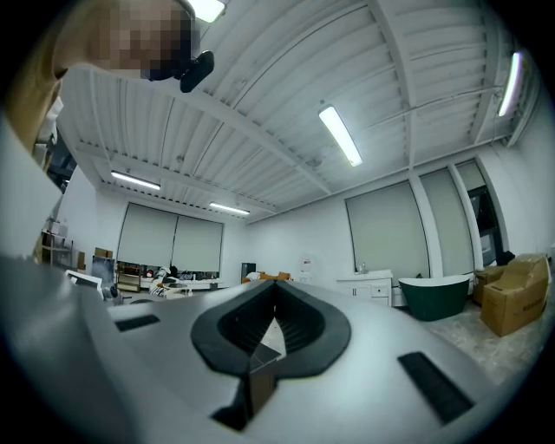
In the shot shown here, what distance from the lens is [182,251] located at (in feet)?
13.10

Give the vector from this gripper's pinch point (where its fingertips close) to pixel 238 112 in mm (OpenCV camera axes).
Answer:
(-464, -1383, 1264)

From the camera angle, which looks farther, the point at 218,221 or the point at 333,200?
the point at 218,221

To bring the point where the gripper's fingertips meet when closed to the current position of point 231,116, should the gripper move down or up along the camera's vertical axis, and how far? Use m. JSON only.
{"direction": "up", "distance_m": 1.244}

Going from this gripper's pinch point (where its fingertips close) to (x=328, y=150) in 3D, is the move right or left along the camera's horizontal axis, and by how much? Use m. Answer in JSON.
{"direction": "right", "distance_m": 0.744}

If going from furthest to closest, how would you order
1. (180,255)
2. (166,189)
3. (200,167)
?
(180,255) → (166,189) → (200,167)

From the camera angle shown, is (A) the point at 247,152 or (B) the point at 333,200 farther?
(B) the point at 333,200

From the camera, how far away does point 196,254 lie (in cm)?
427.3

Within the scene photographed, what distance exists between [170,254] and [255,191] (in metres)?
3.68

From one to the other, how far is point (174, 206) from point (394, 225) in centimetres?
622.5

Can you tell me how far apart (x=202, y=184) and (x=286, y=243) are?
2.86m

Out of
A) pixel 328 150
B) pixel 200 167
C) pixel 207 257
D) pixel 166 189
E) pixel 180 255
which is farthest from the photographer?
pixel 207 257

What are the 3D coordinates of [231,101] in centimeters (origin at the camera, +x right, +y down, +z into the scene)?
(-53.0, -138.8, 123.2)

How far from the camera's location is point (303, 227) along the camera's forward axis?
368.5 cm

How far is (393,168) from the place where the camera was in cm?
206.3

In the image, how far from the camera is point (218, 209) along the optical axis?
182.39 inches

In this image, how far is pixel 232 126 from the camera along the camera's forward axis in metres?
1.36

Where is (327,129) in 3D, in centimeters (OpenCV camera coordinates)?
(73.1, -125.4, 160.5)

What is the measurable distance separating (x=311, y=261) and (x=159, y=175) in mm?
4025

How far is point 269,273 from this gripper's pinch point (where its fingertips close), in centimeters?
452.9

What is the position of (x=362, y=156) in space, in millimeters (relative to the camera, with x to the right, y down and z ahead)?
(1574, -1116, 2034)

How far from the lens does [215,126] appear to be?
1.53 metres

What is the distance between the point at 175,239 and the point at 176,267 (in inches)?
38.12

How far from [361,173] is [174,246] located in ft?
19.30

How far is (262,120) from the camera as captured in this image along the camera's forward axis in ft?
4.97

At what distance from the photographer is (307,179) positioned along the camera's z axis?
110.90 inches

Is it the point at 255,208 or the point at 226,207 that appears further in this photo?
the point at 255,208
